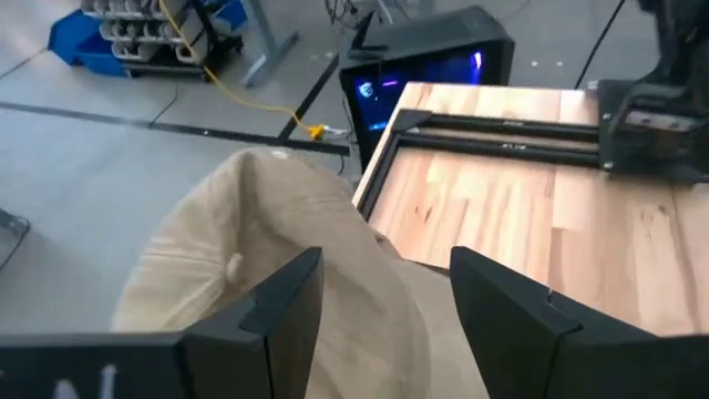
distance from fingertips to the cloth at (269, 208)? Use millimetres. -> The gap is 99 millimetres.
